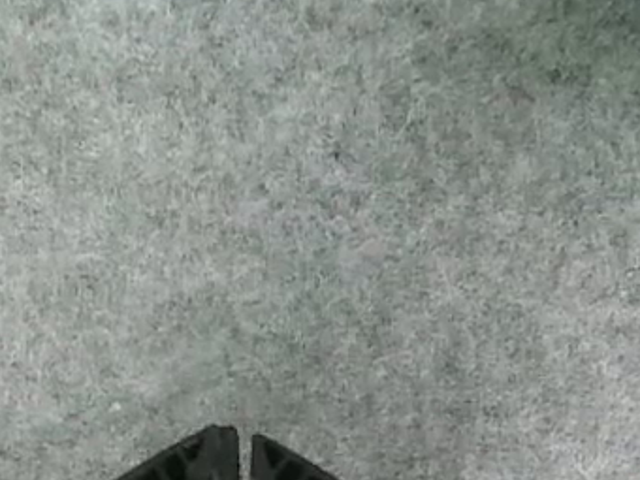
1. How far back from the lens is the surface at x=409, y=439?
23.0 centimeters
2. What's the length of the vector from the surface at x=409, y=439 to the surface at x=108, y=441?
8.2 centimeters
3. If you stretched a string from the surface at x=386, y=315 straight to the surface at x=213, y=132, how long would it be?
6.5 centimeters
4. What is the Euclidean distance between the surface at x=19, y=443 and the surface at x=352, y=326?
9.4 centimeters
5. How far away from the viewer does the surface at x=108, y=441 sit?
22.3 centimeters
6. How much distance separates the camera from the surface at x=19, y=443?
22.1 centimeters
